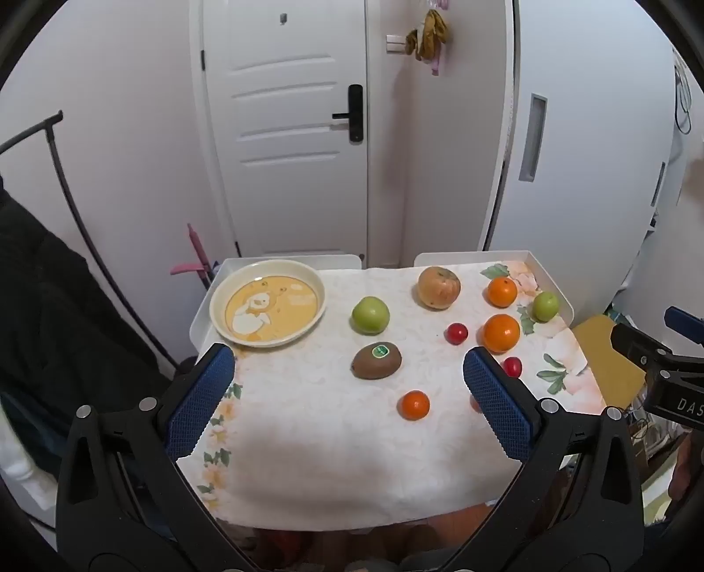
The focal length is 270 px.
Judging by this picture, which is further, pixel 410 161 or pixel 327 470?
pixel 410 161

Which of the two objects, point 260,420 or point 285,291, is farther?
point 285,291

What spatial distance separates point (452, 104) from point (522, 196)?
35.9 cm

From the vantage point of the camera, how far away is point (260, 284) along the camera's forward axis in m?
0.50

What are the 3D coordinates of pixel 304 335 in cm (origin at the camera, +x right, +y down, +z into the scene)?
(-7.4, 9.8, 43.2)

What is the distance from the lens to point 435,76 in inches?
27.55

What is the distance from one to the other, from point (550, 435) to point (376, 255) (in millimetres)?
1575

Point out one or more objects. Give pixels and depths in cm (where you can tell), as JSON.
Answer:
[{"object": "yellow plate", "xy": [267, 304], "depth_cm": 47.1}, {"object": "brown apple", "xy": [439, 287], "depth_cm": 42.5}, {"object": "white floral cloth", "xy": [335, 440], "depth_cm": 31.0}, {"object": "white door", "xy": [286, 132], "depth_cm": 111.7}, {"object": "dark garment", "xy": [53, 317]}, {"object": "kiwi", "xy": [376, 361], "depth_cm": 34.3}]

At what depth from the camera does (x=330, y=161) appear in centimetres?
122.3

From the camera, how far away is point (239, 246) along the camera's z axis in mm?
1526

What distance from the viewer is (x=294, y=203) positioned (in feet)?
4.50

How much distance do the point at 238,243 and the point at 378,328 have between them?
4.404 ft

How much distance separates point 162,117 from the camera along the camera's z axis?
28.66 inches

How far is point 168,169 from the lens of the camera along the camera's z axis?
33.10 inches

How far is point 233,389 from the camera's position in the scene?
1.153 feet

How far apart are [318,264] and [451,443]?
393 millimetres

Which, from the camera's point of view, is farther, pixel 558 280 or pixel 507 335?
pixel 558 280

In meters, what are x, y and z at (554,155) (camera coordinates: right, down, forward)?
(0.451, -0.265, 0.422)
